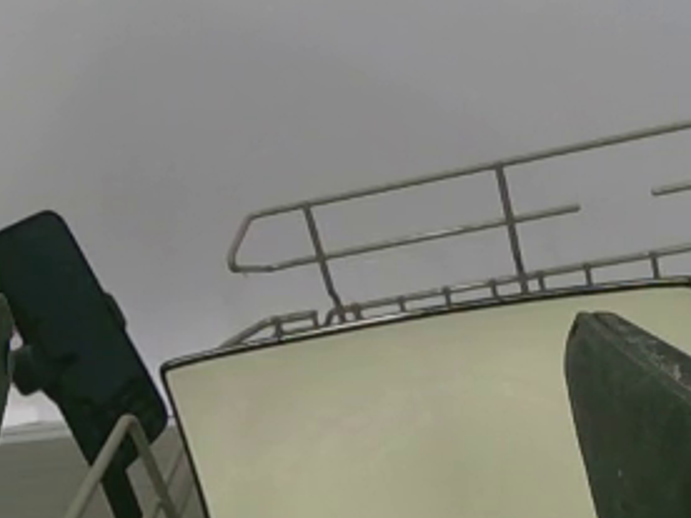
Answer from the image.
Question: As seen in the photo, which lies farther from the camera: pixel x=138, y=429 or pixel x=524, y=379?
Answer: pixel x=138, y=429

Question: As seen in the photo, which lies farther from the camera: pixel x=23, y=439 or pixel x=256, y=51?
Answer: pixel x=23, y=439

Question: Distance of pixel x=436, y=53 from the lens? Measure in centimeters. Leave out the unit.
Answer: 73.1

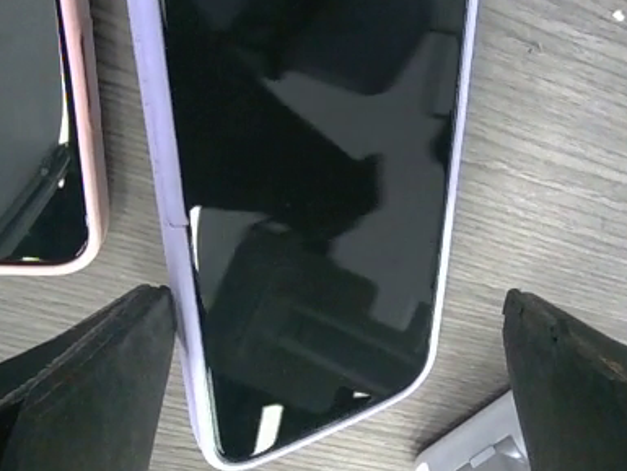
Question: As seen in the photo, which lies farther from the camera: pixel x=526, y=403 or pixel x=416, y=321?
Answer: pixel x=416, y=321

Question: As seen in the photo, which lies farther from the camera: pixel x=502, y=160 or pixel x=500, y=463?
Answer: pixel x=500, y=463

Question: Distance of pixel x=219, y=41 from the lens? Measure in centimeters. Leave out the unit.
Answer: 12.5

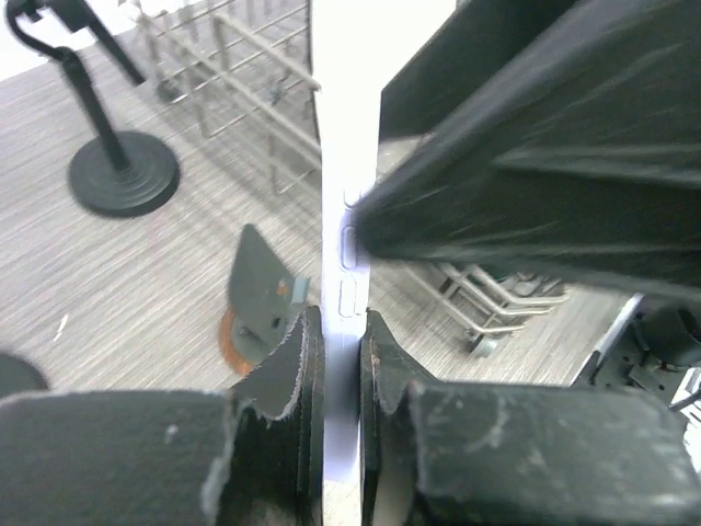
Question: As seen in the photo, which lies farther from the camera: pixel x=72, y=311 or pixel x=380, y=349?
Answer: pixel x=72, y=311

Question: As seen in the photo, which lies farther from the camera: pixel x=438, y=389 or pixel x=501, y=232?
Answer: pixel x=501, y=232

Question: Distance of pixel x=22, y=318 from the lens? Measure in centimeters. Leave out the unit.
Answer: 38.1

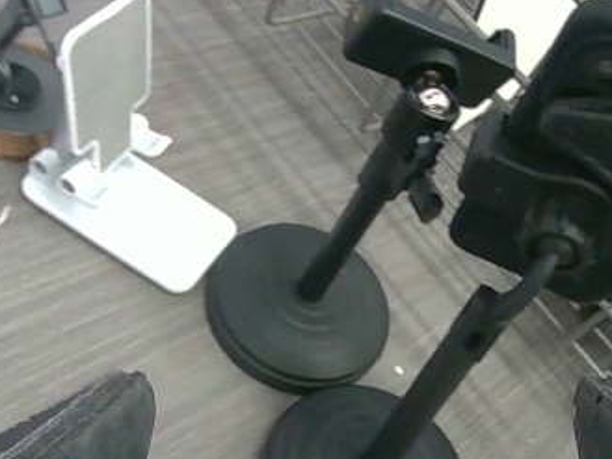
Question: As seen in the photo, which lies farther from the camera: pixel x=99, y=194 or pixel x=579, y=367?
Answer: pixel x=579, y=367

Question: As seen in the photo, which lies farther from the camera: pixel x=402, y=270 or pixel x=341, y=450?
Answer: pixel x=402, y=270

Question: Distance of pixel x=482, y=73 from the lens? Measure in centimeters. Leave out the unit.
Answer: 32.4

